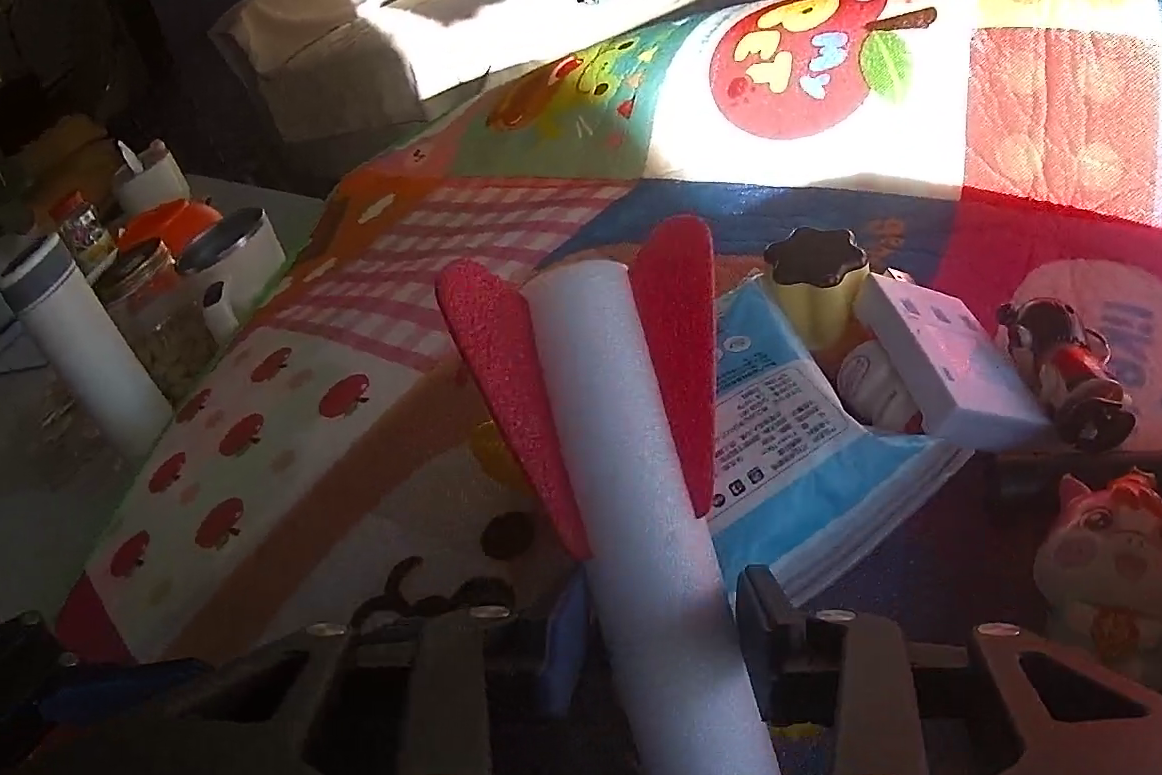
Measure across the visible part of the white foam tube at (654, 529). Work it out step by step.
Actual size ≈ 1.9 cm
Edge pixels: (590, 549), (695, 518)
Size in pixels = sqrt((695 - 590)^2 + (549 - 518)^2) = 109 px
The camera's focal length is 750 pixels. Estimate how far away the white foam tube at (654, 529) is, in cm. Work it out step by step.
Distance = focal length * actual size / size in pixels = 750 * 1.9 / 109 = 13.1 cm
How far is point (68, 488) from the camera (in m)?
0.497
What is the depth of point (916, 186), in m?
0.352
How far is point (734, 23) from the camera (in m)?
0.426
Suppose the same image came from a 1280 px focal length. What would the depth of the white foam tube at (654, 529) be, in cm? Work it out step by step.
Distance = focal length * actual size / size in pixels = 1280 * 1.9 / 109 = 22.3 cm
